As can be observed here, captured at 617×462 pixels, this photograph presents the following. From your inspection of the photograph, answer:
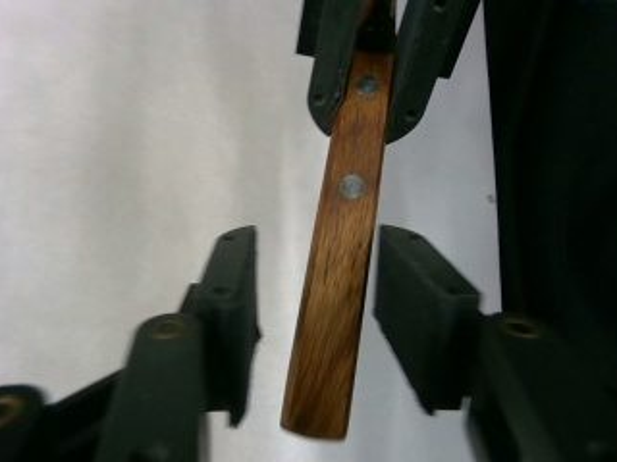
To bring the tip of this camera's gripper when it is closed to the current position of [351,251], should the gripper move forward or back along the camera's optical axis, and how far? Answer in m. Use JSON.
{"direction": "back", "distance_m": 0.018}

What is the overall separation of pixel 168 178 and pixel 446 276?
0.121 metres

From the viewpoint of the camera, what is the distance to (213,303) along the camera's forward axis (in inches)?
2.82

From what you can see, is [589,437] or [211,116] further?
[211,116]

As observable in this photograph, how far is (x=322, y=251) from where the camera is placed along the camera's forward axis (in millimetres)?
99

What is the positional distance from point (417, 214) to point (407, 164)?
0.065 feet

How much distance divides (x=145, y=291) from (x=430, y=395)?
0.390 ft

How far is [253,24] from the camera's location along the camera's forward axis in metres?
0.171

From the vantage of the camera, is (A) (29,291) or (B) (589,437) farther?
(A) (29,291)

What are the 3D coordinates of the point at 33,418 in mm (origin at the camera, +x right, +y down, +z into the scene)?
(-36, 25, 52)

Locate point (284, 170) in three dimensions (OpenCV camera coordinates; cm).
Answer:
(-1.0, -2.4, 16.5)

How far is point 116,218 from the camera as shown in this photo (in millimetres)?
162

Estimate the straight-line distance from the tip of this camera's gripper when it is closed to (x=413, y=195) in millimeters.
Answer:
67

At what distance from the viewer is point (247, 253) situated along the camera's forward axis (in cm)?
9.0

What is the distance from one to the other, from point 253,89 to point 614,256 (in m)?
0.173

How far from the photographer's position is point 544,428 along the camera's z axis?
5.1cm

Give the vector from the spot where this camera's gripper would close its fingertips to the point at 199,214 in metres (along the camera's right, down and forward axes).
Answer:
(-0.046, -0.014, 0.049)

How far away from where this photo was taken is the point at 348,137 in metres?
0.110

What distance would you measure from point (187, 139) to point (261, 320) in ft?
0.255

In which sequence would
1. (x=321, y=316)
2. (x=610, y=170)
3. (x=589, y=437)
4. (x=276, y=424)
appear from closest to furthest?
(x=589, y=437) → (x=321, y=316) → (x=276, y=424) → (x=610, y=170)

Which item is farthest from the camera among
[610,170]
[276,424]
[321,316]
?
[610,170]

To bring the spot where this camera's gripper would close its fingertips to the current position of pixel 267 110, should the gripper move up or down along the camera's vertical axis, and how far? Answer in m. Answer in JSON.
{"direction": "up", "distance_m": 0.056}

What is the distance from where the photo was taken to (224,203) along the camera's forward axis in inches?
6.44

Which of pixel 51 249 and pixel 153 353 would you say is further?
pixel 51 249

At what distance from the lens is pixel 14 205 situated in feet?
0.532

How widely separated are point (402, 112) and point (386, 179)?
0.173ft

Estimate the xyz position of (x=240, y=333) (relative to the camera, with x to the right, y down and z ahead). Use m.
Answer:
(-0.012, 0.018, 0.074)
